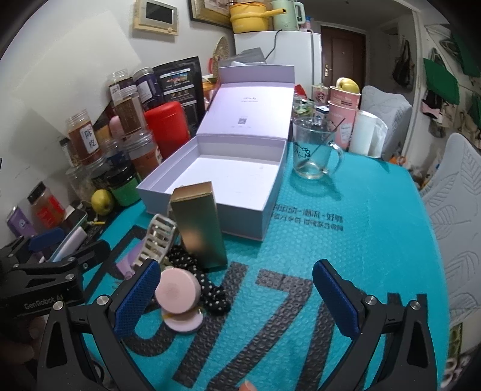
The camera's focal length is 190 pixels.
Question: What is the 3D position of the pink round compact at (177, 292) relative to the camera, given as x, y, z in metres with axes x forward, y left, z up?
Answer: (0.169, 0.061, -0.090)

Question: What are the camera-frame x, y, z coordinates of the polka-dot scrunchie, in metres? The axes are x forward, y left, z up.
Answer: (0.180, 0.025, -0.098)

